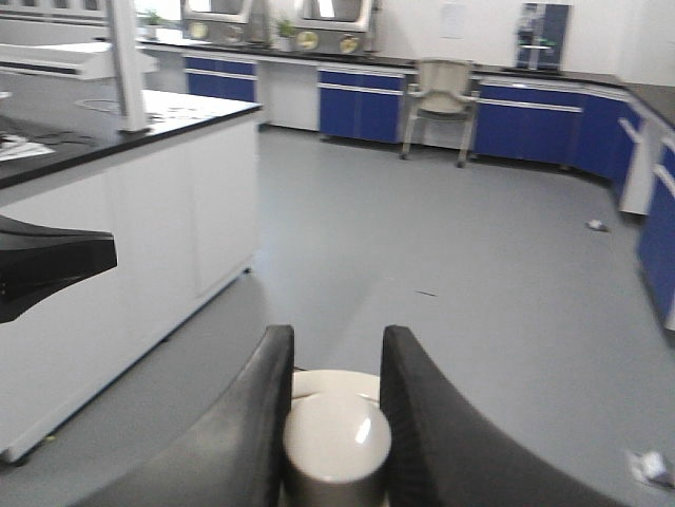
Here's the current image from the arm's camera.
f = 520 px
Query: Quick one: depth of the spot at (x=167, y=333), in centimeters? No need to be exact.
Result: 193
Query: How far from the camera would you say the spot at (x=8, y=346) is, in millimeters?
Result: 1287
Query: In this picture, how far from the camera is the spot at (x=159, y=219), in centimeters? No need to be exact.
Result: 176
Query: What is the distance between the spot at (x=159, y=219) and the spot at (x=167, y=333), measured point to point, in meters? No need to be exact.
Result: 0.45
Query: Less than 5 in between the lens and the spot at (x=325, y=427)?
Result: Yes
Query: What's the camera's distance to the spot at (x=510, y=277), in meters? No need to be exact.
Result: 2.59
